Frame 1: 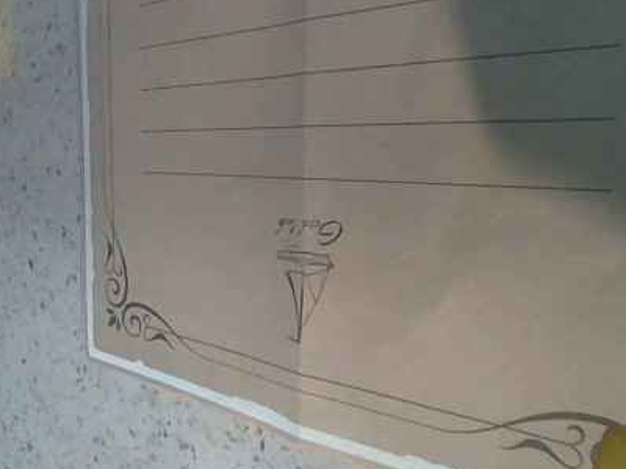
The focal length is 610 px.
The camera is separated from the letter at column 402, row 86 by 12.8 cm.
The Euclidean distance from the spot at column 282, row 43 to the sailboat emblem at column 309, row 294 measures 6.0 cm.
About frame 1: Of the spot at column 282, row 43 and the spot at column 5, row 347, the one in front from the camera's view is the spot at column 282, row 43.
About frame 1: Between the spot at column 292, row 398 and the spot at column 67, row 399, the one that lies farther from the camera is the spot at column 67, row 399.
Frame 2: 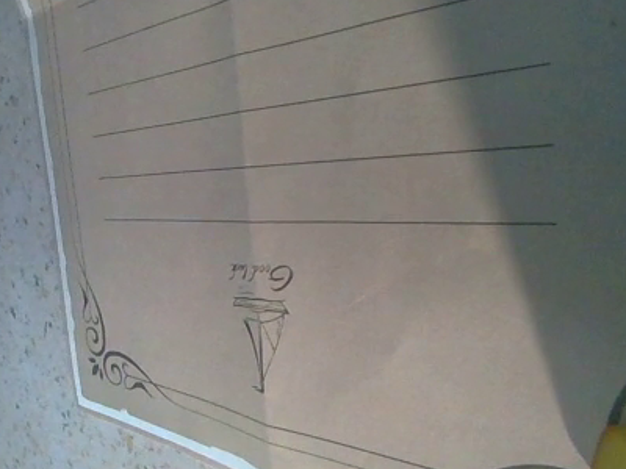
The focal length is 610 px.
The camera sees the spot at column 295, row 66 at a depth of 12.2 cm.
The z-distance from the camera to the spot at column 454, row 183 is 10.5 cm.
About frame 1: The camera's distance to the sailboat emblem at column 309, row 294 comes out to 14.7 cm.
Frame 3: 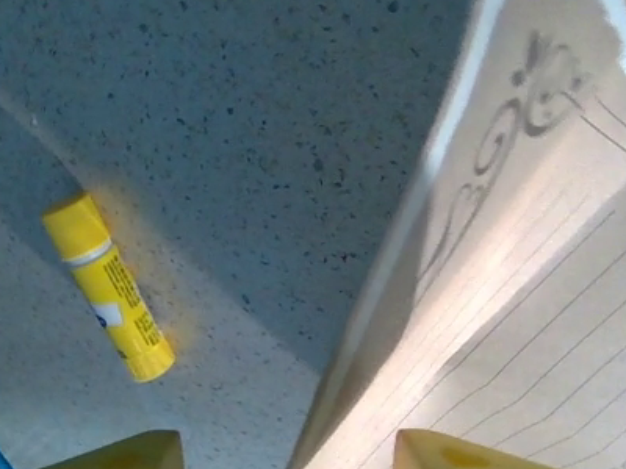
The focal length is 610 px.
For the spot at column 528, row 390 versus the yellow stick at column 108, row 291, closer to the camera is the spot at column 528, row 390.
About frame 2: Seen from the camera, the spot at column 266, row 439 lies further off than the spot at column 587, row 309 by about 5.0 cm.
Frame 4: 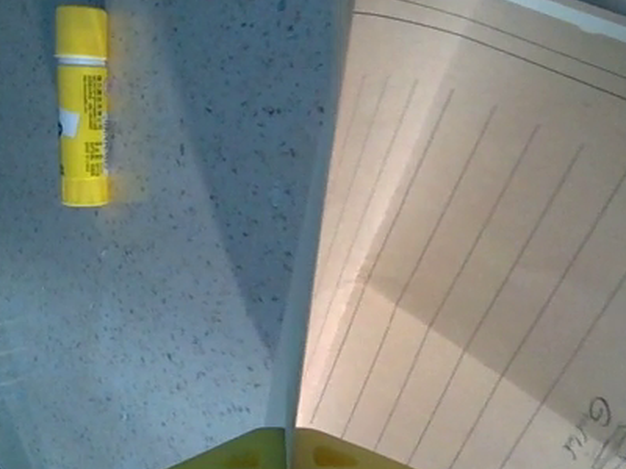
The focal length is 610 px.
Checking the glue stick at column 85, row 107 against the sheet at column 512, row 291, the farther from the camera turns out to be the glue stick.
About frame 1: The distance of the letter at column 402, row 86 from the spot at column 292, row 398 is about 8.0 cm.
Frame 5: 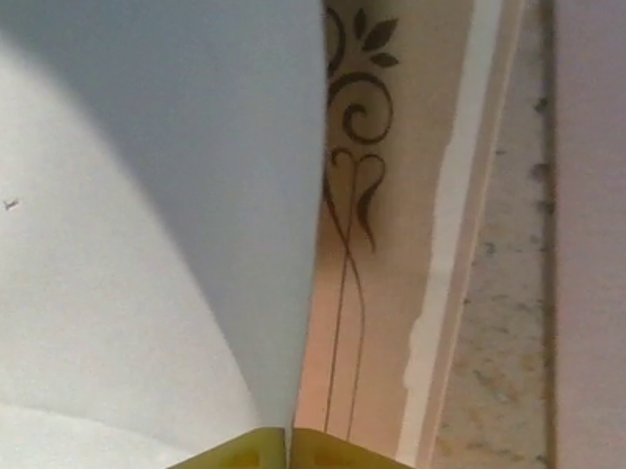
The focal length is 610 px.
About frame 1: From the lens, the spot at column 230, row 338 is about 16.4 cm away.
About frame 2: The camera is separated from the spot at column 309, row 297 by 12.9 cm.
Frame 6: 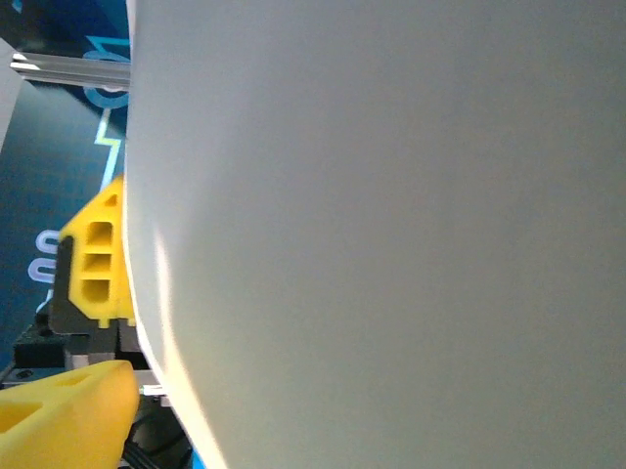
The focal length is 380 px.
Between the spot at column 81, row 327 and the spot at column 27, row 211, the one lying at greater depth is the spot at column 27, row 211.
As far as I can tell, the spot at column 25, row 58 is 74.6 cm from the camera.
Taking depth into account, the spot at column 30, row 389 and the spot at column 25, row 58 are 92.7 cm apart.
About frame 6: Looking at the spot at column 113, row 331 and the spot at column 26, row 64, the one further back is the spot at column 26, row 64.
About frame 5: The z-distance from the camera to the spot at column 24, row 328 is 11.2 cm.
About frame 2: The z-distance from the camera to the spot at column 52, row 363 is 21.0 cm.
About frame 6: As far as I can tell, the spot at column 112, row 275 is 15.6 cm from the camera.
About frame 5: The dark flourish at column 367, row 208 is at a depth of 9.0 cm.
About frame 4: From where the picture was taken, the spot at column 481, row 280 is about 17.6 cm away.
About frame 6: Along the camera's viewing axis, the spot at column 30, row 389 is 7.6 cm out.
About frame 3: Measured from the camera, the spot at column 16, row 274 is 36.8 cm away.
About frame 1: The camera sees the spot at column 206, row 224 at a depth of 16.6 cm.
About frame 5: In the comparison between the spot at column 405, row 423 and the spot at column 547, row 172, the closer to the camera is the spot at column 547, row 172.
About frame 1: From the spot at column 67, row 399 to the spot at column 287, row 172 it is 13.0 cm.
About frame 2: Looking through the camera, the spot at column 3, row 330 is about 23.3 cm away.
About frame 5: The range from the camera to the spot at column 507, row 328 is 8.2 cm.
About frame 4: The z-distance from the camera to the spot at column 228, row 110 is 25.2 cm.
